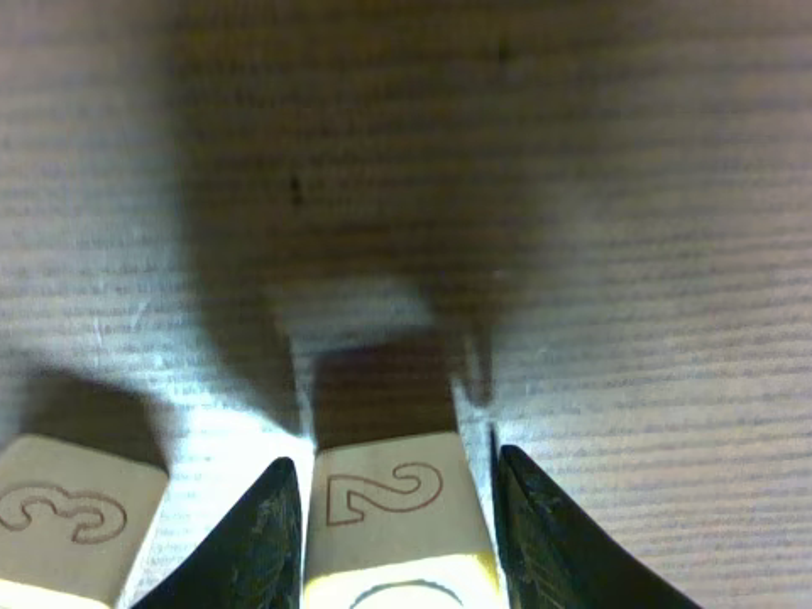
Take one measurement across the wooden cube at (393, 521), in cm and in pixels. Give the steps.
Actual span ≈ 2.8 cm
Endpoints: (310, 521), (484, 521)
Apparent span = 484 - 310 = 174 px
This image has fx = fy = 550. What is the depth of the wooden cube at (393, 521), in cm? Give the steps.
Depth = focal length · actual span / apparent span = 550 · 2.8 / 174 = 8.9 cm
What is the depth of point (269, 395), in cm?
10.3
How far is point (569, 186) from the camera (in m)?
0.092
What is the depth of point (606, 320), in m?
0.102
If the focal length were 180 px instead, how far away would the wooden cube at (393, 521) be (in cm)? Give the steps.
Depth = focal length · actual span / apparent span = 180 · 2.8 / 174 = 2.9 cm
